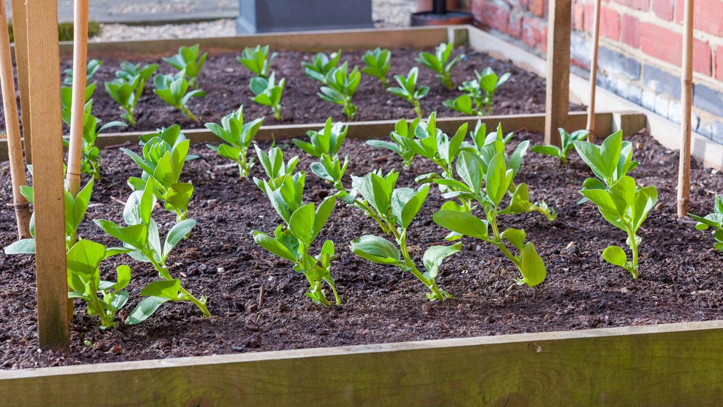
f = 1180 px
The depth of the seedling at (617, 194) is 1.42 metres.
The Euclidean distance from the wooden plank at (277, 43) to the seedling at (617, 194) measures 2.00 metres.
A straight line from the green leaf at (461, 223) to the surface at (81, 331) would be 0.46 metres long.
